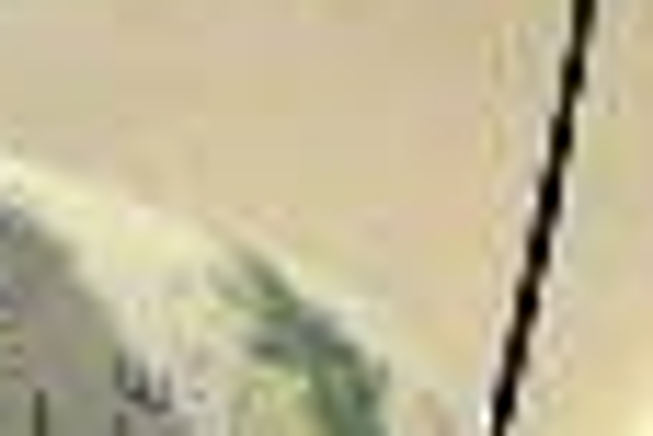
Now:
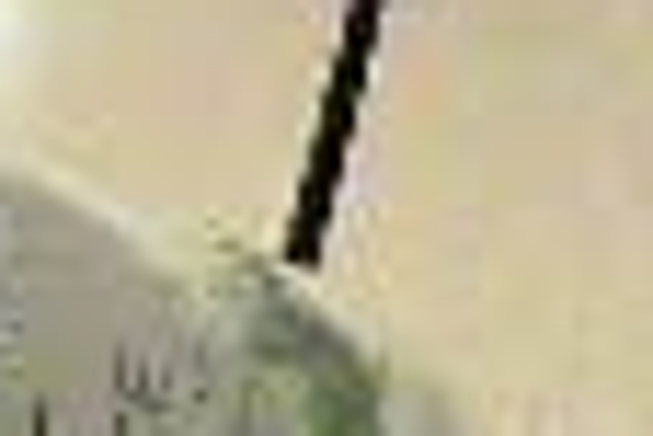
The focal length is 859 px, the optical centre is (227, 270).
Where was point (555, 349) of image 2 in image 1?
out of view
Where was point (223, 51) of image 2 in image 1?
[397, 254]
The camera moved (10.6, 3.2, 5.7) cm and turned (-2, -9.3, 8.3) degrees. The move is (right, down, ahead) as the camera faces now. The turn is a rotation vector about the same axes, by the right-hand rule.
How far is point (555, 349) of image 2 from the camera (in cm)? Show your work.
Match in image 1: out of view, so can't triangulate
Depth by eye: about 13.6 cm
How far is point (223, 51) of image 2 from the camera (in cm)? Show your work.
Match in image 1: (397, 254)
Lens distortion: small
With the camera's turn undone = (397, 254) rotated by (2, 9.3, -8.3) degrees = (541, 187)
Parallax in x = 541 - 223 = 318 px
Pixels from centre = 541 - 227 = 314 px
Depth = (focal length * move right - pixels from centre * move ahead) / parallax = (859 * 10.6 - 314 * 5.7) / 318 = (9105.4 - 1789.8) / 318 = 7315.6 / 318 = 23.0 cm
